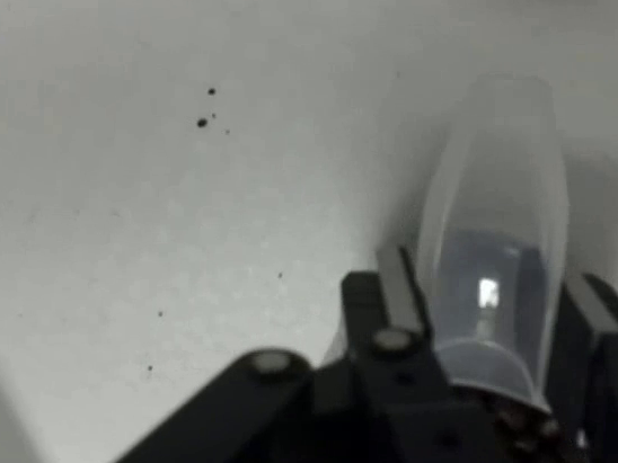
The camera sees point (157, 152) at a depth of 0.253 m.
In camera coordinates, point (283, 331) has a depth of 0.274 m.
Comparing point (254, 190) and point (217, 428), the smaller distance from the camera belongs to point (217, 428).
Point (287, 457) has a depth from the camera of 0.116 m.
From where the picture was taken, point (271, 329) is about 0.274 m away.
